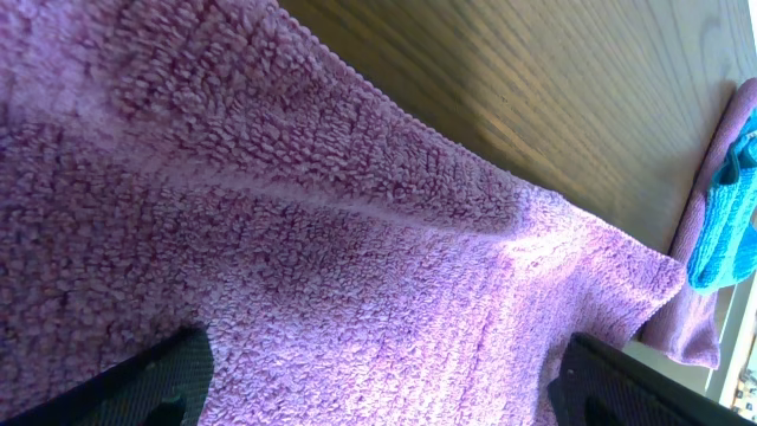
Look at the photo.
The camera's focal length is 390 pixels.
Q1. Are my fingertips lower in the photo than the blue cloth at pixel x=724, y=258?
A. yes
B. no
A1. A

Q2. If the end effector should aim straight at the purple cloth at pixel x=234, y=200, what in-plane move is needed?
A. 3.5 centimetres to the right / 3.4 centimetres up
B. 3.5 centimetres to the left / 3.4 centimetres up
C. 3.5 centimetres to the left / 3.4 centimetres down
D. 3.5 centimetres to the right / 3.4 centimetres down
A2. B

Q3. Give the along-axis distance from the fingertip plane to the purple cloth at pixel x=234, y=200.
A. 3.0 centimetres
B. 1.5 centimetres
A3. B

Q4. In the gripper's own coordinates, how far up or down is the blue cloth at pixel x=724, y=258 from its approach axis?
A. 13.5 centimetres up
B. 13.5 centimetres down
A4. B

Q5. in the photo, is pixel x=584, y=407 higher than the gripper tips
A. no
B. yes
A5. A

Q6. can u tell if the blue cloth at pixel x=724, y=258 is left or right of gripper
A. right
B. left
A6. A

